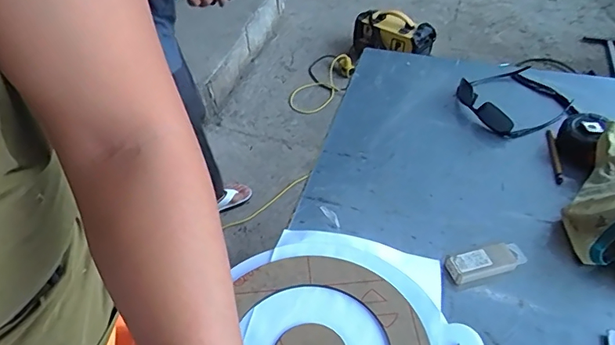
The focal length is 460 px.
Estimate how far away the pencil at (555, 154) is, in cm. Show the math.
Edge pixels: (548, 130), (560, 184)
Actual span across the line of sight ≈ 8.5 cm
Span in pixels = √((560 − 548)² + (184 − 130)²) = 55 px
Distance from the camera = focal length × actual span ÷ span in pixels = 460 × 8.5 ÷ 55 = 71.1 cm
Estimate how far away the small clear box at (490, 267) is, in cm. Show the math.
Edge pixels: (448, 272), (522, 252)
Actual span across the line of sight ≈ 9.6 cm
Span in pixels = √((522 − 448)² + (272 − 252)²) = 77 px
Distance from the camera = focal length × actual span ÷ span in pixels = 460 × 9.6 ÷ 77 = 57.4 cm
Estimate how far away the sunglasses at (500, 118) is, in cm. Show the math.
Edge pixels: (455, 92), (576, 112)
Actual span across the line of sight ≈ 20.7 cm
Span in pixels = √((576 − 455)² + (112 − 92)²) = 123 px
Distance from the camera = focal length × actual span ÷ span in pixels = 460 × 20.7 ÷ 123 = 77.4 cm
